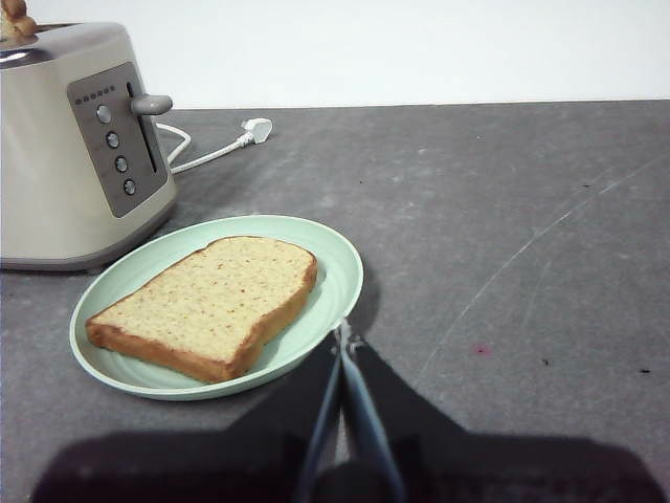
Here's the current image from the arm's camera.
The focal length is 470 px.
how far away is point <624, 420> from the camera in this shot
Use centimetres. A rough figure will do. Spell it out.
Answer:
Twenty-four centimetres.
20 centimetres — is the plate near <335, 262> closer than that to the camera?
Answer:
Nope.
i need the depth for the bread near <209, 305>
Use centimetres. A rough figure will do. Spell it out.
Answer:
Thirty-one centimetres.
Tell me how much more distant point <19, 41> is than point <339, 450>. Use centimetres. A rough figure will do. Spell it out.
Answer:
Ten centimetres.
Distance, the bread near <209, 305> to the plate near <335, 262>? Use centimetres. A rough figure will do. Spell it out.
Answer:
Ten centimetres.
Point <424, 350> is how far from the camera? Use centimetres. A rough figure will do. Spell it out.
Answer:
Thirty centimetres.
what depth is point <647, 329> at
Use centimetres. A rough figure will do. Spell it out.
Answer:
Twenty-nine centimetres.
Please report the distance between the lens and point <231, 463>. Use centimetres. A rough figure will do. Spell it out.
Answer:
Five centimetres.
